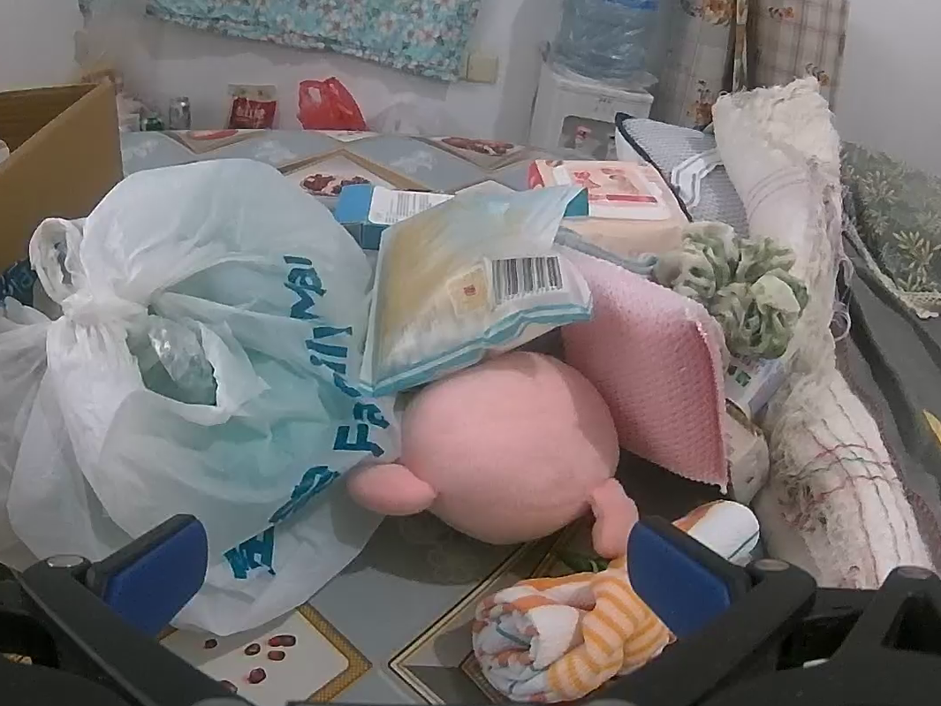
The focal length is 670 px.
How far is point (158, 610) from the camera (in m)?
0.10
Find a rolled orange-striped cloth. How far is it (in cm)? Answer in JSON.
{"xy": [572, 633], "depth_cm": 21.1}
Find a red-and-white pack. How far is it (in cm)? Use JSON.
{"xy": [617, 190], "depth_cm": 47.4}
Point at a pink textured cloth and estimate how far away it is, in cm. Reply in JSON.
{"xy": [656, 377], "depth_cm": 24.5}
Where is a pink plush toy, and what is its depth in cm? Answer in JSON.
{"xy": [512, 448], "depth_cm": 24.4}
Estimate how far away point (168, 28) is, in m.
1.73
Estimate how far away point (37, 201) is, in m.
0.34
